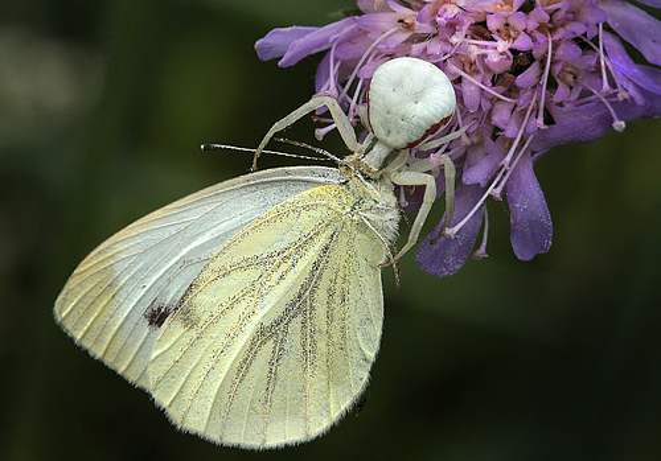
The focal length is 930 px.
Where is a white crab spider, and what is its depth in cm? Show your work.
Location: (395, 131)
Endpoints: (316, 97), (454, 186)
Size in the image = √((454 − 316)² + (186 − 97)²) = 164 px
Real size ≈ 1.5 cm
Distance = focal length × real size / size in the image = 930 × 1.5 / 164 = 8.5 cm
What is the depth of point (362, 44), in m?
0.094
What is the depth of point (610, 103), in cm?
8.6
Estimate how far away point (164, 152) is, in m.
0.129
